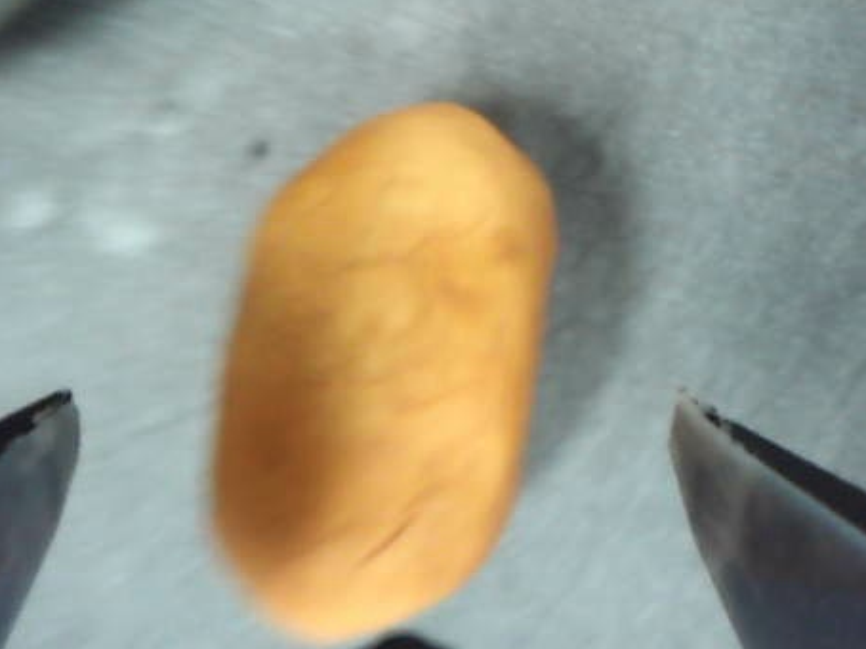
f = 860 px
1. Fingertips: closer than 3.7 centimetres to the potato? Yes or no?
Yes
